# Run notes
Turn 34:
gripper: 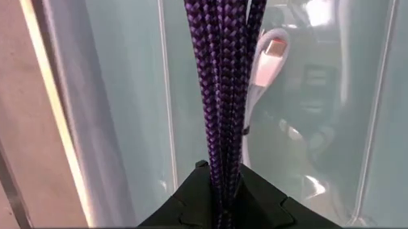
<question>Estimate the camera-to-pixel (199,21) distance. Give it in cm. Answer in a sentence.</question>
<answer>From the lens, pixel (199,21) is about 7.2 centimeters away.</answer>
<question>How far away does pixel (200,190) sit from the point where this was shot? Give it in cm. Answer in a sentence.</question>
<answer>The range from the camera to pixel (200,190) is 7.7 centimeters.</answer>
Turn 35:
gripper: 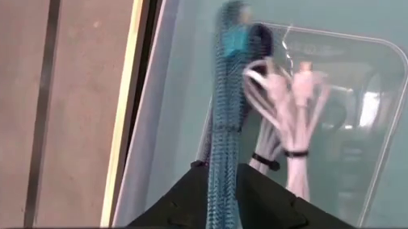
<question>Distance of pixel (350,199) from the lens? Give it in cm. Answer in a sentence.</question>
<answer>Relative to the camera, pixel (350,199) sits at a depth of 17.4 centimeters.</answer>
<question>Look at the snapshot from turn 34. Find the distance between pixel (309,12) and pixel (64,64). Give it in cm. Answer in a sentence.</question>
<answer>Going straight from pixel (309,12) to pixel (64,64) covers 14.7 centimeters.</answer>
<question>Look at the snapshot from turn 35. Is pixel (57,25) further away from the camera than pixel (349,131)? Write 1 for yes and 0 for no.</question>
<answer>1</answer>
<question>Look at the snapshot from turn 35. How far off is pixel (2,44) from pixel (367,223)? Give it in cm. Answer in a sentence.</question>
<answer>The actual distance between pixel (367,223) and pixel (2,44) is close to 168.2 centimeters.</answer>
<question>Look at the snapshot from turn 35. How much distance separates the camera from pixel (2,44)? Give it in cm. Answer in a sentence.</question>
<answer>From where the picture was taken, pixel (2,44) is about 132.7 centimeters away.</answer>
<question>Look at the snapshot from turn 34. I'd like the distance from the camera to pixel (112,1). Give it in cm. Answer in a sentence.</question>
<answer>The camera sees pixel (112,1) at a depth of 15.1 centimeters.</answer>
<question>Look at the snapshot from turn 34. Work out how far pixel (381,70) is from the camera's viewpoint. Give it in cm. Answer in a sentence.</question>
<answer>Pixel (381,70) is at a depth of 14.4 centimeters.</answer>
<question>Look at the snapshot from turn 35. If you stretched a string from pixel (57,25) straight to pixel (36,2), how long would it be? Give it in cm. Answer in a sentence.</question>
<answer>Measured in 3D, the distance from pixel (57,25) to pixel (36,2) is 17.6 centimeters.</answer>
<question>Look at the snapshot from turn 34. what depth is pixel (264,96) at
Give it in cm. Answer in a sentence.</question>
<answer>Pixel (264,96) lies at roughly 15.6 centimeters from the camera.</answer>
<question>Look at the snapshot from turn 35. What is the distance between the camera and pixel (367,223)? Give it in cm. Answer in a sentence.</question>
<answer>Seen from the camera, pixel (367,223) lies at a depth of 17.1 centimeters.</answer>
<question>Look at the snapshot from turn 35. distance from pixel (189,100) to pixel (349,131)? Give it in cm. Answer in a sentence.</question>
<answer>Measured point to point, pixel (189,100) and pixel (349,131) are 11.6 centimeters apart.</answer>
